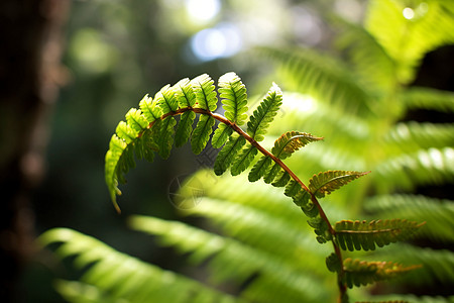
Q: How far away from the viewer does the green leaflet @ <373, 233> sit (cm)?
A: 24.7 cm
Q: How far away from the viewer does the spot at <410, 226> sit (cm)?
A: 24.4 cm
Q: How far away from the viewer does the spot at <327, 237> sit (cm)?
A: 24.8 cm
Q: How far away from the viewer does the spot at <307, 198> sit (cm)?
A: 24.6 cm
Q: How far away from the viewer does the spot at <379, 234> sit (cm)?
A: 24.6 cm
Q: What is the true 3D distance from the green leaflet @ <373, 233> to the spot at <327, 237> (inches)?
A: 0.9 in
